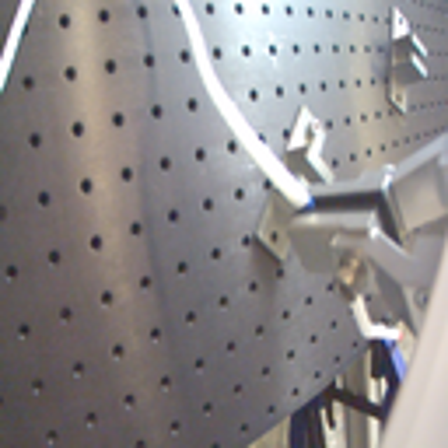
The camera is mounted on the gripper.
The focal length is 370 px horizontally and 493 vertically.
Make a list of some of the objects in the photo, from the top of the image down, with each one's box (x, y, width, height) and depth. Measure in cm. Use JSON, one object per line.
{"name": "metal bracket", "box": [388, 7, 39, 109], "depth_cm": 33.3}
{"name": "metal bracket", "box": [256, 108, 76, 154], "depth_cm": 24.8}

